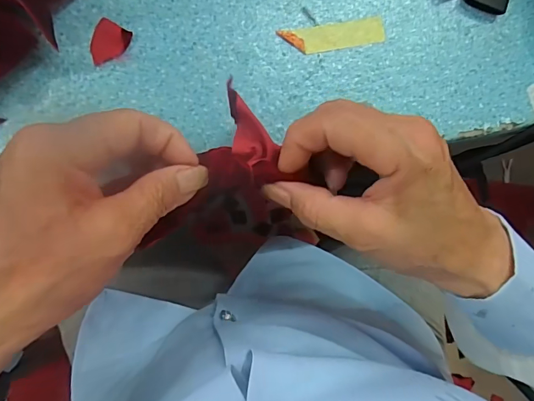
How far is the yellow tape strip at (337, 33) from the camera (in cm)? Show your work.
Opposite edges: (279, 36), (382, 21)
Physical size ≈ 7.0 cm
Apparent size = sqrt((382 - 279)^2 + (36 - 21)^2) = 104 px
Focal length ≈ 410 px
Depth = focal length * physical size / apparent size = 410 * 7.0 / 104 = 27.6 cm
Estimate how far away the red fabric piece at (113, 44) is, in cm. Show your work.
Opposite edges: (118, 25), (95, 66)
Physical size ≈ 2.9 cm
Apparent size = sqrt((118 - 95)^2 + (66 - 25)^2) = 47 px
Depth = focal length * physical size / apparent size = 410 * 2.9 / 47 = 25.3 cm
